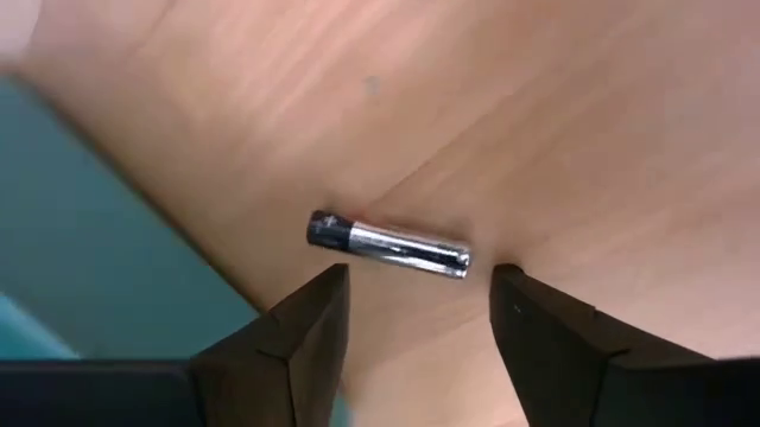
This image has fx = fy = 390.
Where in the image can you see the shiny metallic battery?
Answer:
390,244
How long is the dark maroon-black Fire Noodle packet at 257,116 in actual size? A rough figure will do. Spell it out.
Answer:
Can't see any dark maroon-black Fire Noodle packet
